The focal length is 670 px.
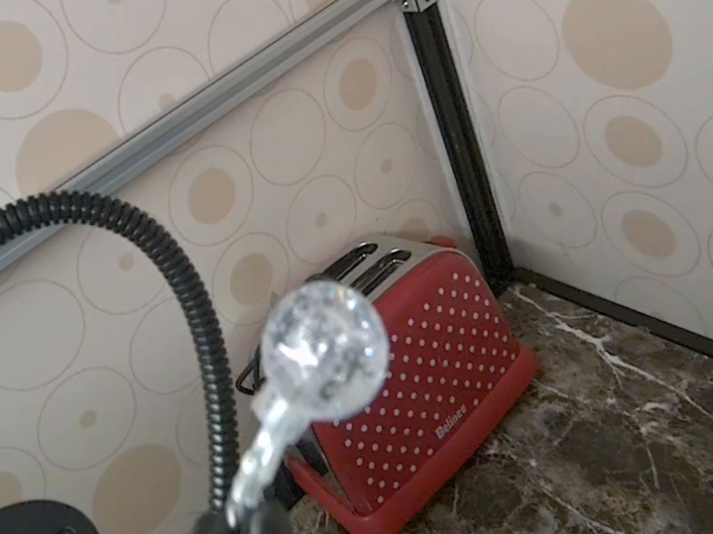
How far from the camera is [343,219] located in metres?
0.830

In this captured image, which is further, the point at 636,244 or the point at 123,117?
the point at 636,244

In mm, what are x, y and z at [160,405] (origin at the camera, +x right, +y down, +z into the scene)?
(-220, 140, 731)

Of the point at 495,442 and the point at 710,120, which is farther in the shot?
the point at 495,442

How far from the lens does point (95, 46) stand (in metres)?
0.570

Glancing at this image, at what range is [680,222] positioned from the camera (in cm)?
76.0

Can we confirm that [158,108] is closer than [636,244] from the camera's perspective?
Yes

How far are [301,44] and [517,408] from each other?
1.448ft

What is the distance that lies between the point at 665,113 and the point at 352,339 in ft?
2.175

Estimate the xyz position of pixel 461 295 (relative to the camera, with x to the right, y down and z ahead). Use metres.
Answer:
(0.102, 0.023, 0.736)

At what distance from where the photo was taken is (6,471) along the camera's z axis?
63.3 centimetres

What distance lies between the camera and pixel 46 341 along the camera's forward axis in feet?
2.039

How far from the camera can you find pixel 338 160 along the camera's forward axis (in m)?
0.801

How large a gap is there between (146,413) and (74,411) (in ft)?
0.269

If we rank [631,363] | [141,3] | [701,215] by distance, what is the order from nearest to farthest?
[141,3]
[701,215]
[631,363]

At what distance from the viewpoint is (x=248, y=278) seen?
761 millimetres

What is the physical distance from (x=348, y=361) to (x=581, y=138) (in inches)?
28.56

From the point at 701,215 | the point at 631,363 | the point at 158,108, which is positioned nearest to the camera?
the point at 158,108

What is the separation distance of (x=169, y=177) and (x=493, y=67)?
39.9cm

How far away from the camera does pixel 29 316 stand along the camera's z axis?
0.603 metres

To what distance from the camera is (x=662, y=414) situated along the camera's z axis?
750mm

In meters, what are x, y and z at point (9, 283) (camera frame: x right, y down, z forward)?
(-0.324, 0.016, 0.581)

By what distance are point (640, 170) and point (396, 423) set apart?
13.90 inches
